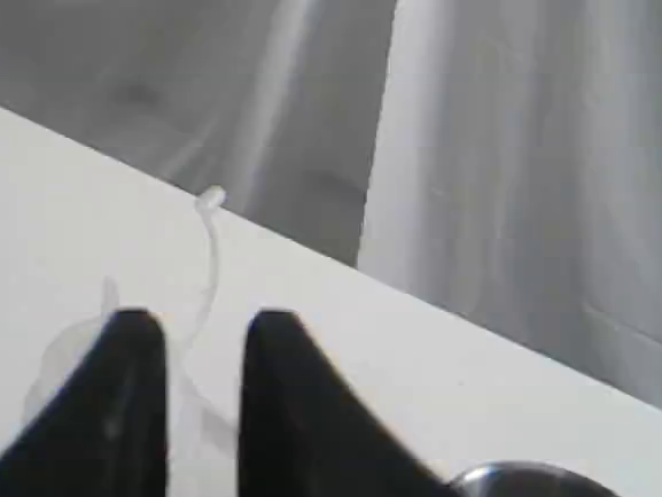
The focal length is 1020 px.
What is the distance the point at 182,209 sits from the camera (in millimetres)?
796

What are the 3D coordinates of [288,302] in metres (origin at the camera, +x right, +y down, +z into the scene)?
(-0.030, 0.037, 0.719)

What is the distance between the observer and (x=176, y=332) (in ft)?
2.206

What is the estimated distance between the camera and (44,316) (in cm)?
66.1

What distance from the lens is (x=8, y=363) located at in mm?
620

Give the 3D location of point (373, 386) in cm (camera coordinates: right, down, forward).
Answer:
(2.6, 8.6, 66.3)

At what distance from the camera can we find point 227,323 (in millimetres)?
688

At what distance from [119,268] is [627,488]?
0.349m

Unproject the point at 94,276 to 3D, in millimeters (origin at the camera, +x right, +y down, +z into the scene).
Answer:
(-164, 20, 705)

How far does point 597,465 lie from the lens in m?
0.643

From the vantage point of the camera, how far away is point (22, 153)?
0.823m

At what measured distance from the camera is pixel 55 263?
70.9 cm

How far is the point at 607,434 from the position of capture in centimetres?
66.7
